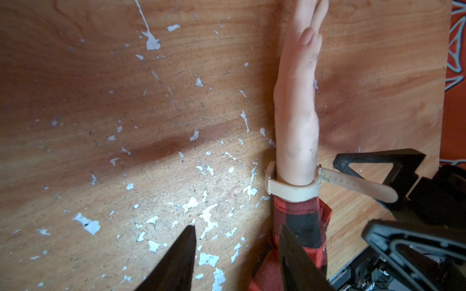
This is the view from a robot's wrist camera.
[request] find the forward offset of the watch at 292,189 from the fingertips along the gripper's axis
Use cm.
[reply] 6.0 centimeters
[request] Where's the watch at 292,189 relative to the claw, left or right?
[reply] Right
